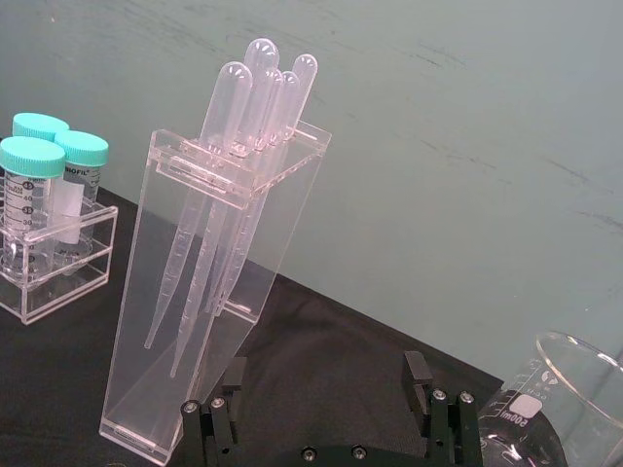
<question>Let me know the depth of point 497,176.</question>
<answer>0.670 metres.</answer>
<question>Let me know the depth of point 249,169.</question>
<answer>0.148 metres.</answer>
<question>Please tell me the depth of the pipette stand at 215,293 as seen from the camera.</question>
<answer>0.182 metres.</answer>
<question>Which has more distance from the camera: point 100,384 or point 410,264?</question>
<answer>Point 410,264.</answer>
<question>For this image, determine the depth of point 597,322.</question>
<answer>0.713 metres.</answer>
<question>Is point 169,16 more than 0.49 metres from where the picture was taken? Write 1 for yes and 0 for no.</question>
<answer>1</answer>
<question>Depth of point 162,63 from the viewer?</question>
<answer>0.768 metres.</answer>
